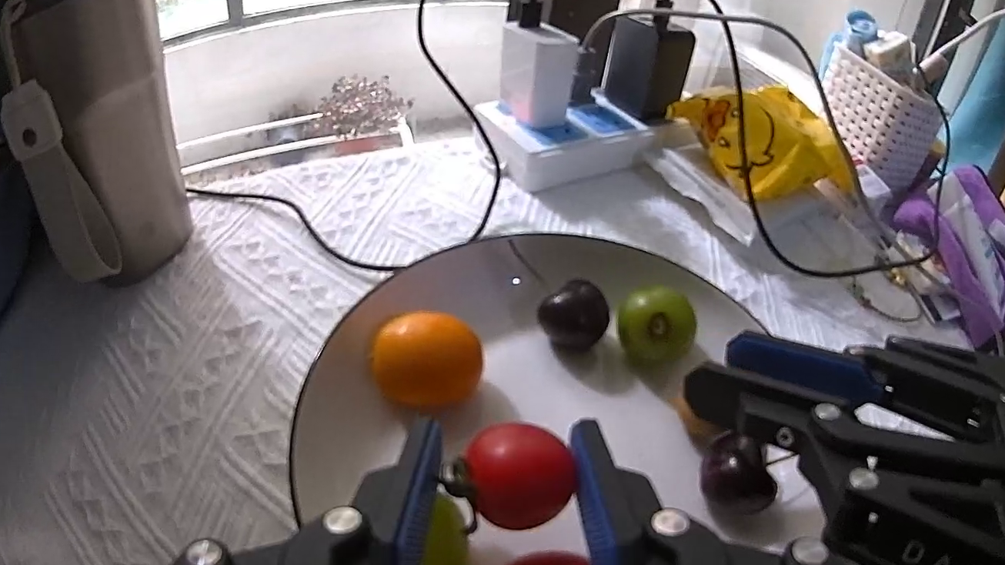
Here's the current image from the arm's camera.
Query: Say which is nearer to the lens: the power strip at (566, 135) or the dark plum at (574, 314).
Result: dark plum
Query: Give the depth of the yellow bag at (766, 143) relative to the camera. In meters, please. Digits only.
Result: 0.232
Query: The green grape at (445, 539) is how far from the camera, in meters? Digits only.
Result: 0.113
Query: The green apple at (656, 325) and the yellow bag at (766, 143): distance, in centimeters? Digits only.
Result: 15.6
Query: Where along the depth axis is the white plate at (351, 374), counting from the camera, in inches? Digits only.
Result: 5.9
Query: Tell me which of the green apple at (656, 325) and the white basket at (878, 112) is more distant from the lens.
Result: white basket
